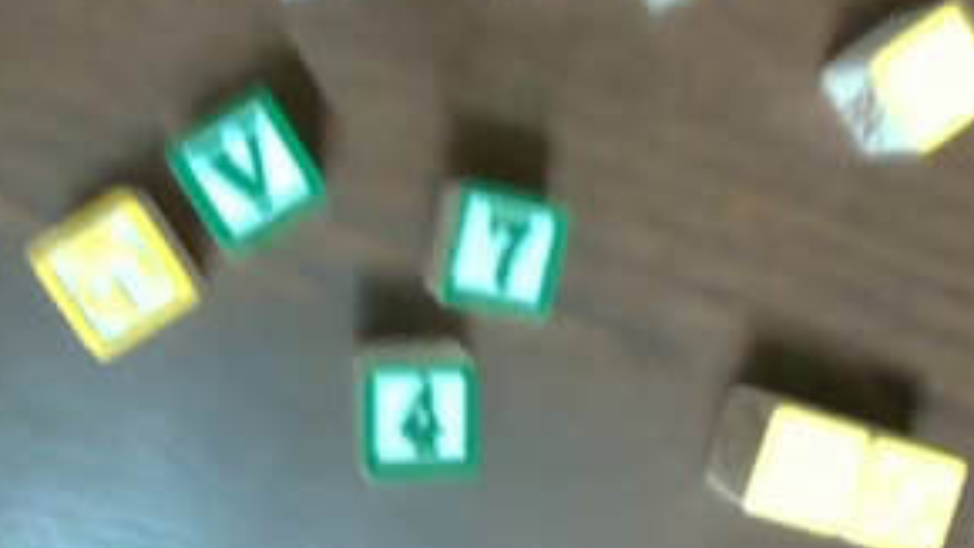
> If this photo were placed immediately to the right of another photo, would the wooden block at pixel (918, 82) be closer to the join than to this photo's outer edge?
No
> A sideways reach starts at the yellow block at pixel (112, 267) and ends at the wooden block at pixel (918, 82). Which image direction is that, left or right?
Right
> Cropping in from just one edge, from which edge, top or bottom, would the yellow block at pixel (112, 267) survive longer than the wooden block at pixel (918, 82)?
Top
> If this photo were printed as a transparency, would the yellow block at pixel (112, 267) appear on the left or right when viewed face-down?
Right
